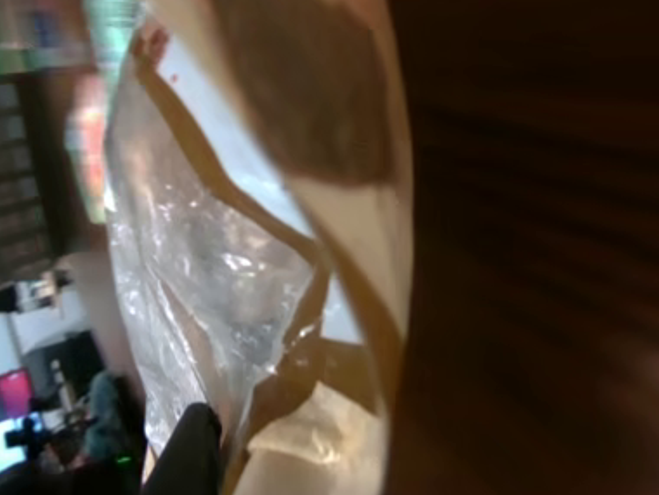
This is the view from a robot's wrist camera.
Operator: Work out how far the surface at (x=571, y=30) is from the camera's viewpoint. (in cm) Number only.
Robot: 9.2
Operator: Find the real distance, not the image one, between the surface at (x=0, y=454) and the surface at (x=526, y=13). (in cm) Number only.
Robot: 314.2
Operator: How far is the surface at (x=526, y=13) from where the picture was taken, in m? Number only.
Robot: 0.097
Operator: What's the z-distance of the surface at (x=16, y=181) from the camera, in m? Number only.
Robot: 0.615
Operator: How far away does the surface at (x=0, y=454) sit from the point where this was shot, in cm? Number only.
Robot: 256.9
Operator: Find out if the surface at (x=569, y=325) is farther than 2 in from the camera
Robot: Yep
